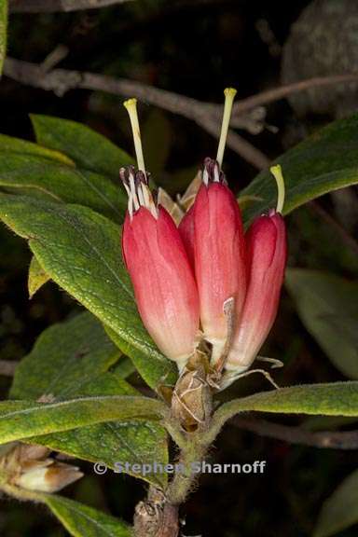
* **the flower tube at x=158, y=268 depth:** 20.2 centimetres
* **the spot at x=173, y=407 camera distance:** 20.4 centimetres
* **the spot at x=143, y=32 or the flower cluster in front:** the flower cluster
* **distance camera to the pink tubular flower at x=215, y=254:** 20.1 centimetres
* **the out-of-focus branch at x=132, y=89 depth from viewpoint:** 30.9 centimetres
* **depth to the spot at x=144, y=304:** 20.5 centimetres
* **depth reading for the spot at x=162, y=298:** 20.3 centimetres
